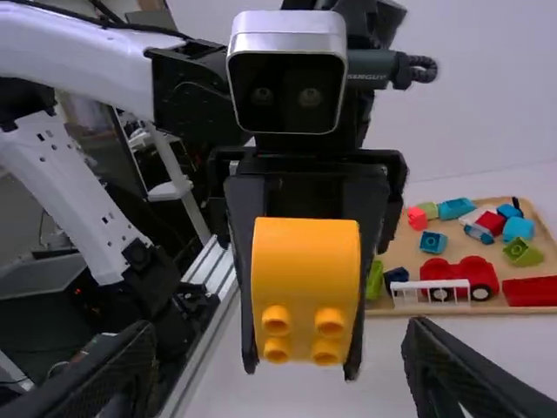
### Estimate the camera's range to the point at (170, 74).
9.1 inches.

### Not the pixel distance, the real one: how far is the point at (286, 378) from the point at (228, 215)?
14.5 inches.

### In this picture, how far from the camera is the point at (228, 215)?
5.8 inches.

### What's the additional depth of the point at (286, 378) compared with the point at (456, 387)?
14.8 inches.

